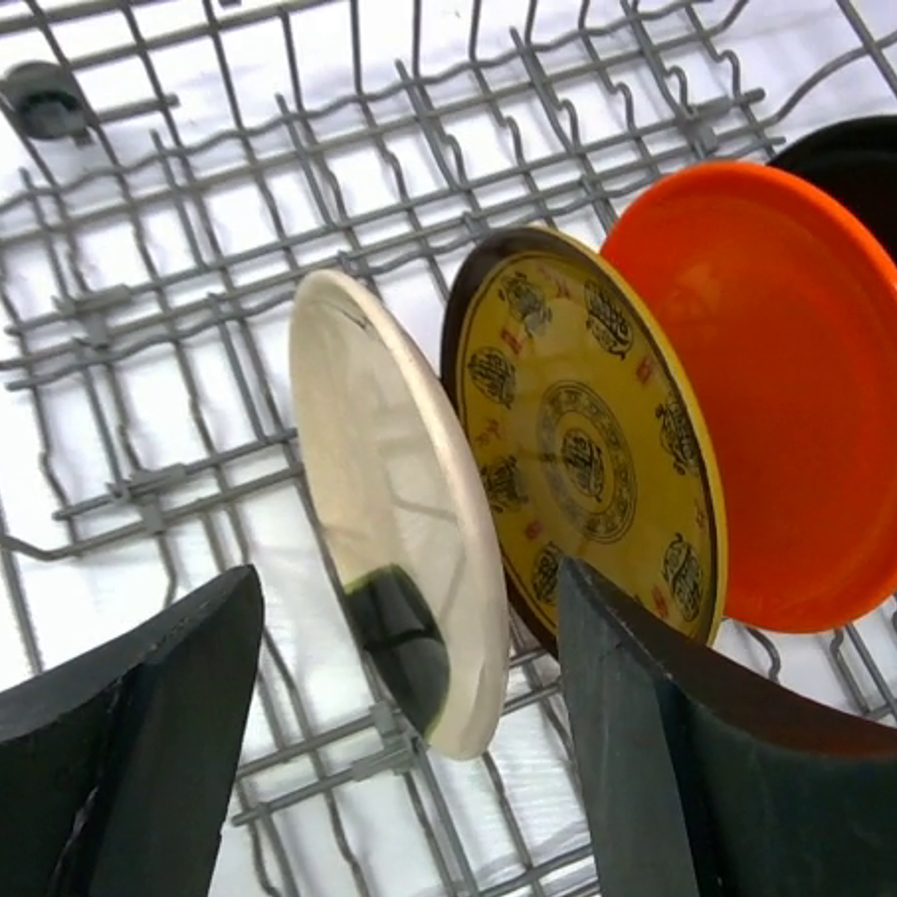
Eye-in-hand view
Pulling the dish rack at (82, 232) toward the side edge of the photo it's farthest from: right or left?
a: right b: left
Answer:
a: right
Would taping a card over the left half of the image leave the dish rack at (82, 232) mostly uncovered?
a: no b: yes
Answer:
a: no
